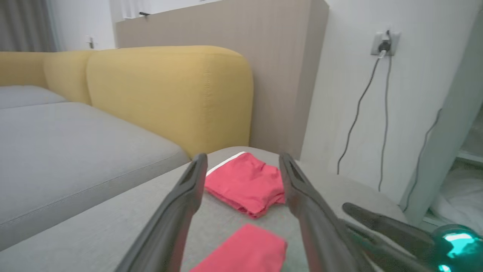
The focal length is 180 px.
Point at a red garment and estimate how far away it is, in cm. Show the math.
Pixel: (243, 181)
Edge pixels: (215, 166), (284, 203)
Apparent size = √((284 − 215)² + (203 − 166)²) = 78 px
Physical size ≈ 15.0 cm
Distance from the camera = focal length × physical size / apparent size = 180 × 15.0 / 78 = 34.6 cm
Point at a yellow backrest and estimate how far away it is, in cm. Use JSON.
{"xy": [176, 89], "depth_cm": 66.1}
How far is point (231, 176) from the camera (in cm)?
35.3
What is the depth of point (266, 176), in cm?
35.0
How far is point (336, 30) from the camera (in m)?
0.722
